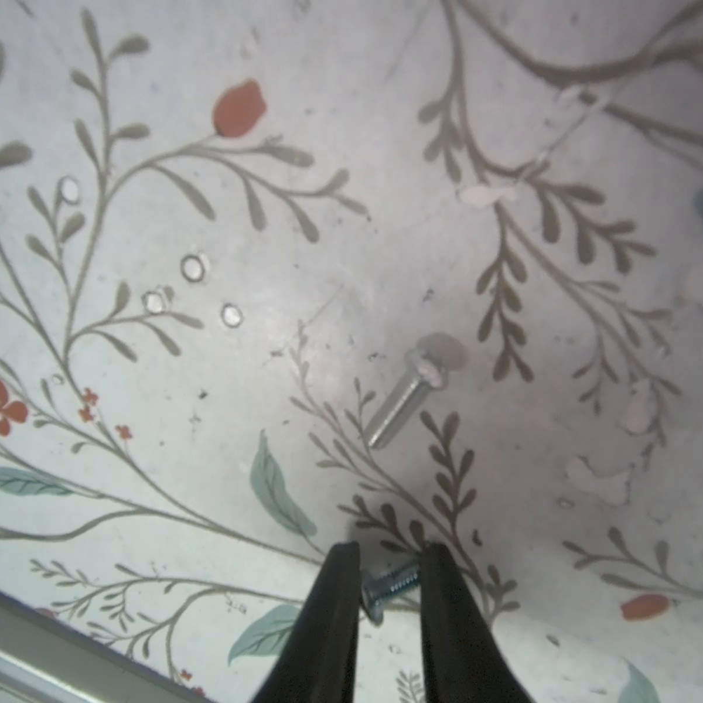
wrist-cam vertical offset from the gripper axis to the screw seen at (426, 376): 2 in up
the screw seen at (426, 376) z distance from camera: 3 in
